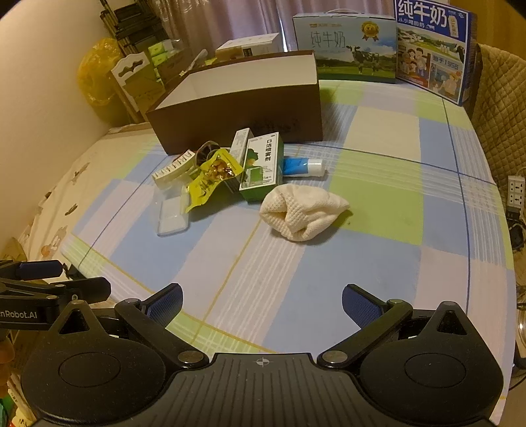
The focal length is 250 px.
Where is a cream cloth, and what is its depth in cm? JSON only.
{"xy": [300, 212], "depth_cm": 28.4}
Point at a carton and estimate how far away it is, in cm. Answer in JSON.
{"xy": [263, 156], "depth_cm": 36.8}
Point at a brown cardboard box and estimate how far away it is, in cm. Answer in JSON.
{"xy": [267, 94], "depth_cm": 36.8}
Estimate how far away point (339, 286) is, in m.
0.27
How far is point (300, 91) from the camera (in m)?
0.35
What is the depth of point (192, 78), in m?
0.57
